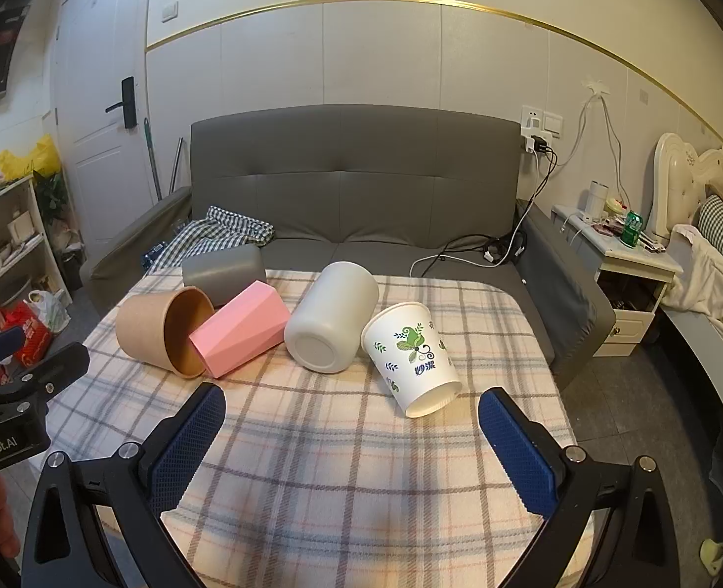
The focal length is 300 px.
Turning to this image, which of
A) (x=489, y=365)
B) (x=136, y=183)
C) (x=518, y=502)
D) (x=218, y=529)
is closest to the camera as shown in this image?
(x=218, y=529)

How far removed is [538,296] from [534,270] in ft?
0.271

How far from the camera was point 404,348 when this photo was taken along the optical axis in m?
0.237

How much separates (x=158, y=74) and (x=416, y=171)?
1150 millimetres

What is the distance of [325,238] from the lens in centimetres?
100.6

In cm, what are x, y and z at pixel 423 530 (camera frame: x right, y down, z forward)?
(4.5, 16.4, 16.2)

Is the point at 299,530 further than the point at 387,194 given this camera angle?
No

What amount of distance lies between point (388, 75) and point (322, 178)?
1.398ft

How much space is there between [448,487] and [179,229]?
1.122 meters

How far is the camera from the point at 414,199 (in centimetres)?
91.2

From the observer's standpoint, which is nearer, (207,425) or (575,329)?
(207,425)

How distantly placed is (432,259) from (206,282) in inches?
27.15

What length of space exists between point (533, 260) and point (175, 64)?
1.491 meters

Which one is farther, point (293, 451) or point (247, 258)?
point (247, 258)

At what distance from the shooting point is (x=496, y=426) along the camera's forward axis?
0.290ft

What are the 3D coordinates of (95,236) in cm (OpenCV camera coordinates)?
(-162.5, -36.1, 131.1)

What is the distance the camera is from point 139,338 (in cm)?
23.2

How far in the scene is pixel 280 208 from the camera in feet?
3.202

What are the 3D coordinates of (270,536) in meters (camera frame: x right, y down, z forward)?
(-0.062, 0.167, 0.154)

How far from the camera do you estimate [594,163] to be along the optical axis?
0.849 meters

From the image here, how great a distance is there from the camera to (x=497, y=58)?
721 mm

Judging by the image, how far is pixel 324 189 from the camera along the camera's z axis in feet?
3.069

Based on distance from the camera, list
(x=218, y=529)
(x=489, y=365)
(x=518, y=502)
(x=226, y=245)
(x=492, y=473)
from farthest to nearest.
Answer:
1. (x=226, y=245)
2. (x=489, y=365)
3. (x=492, y=473)
4. (x=518, y=502)
5. (x=218, y=529)
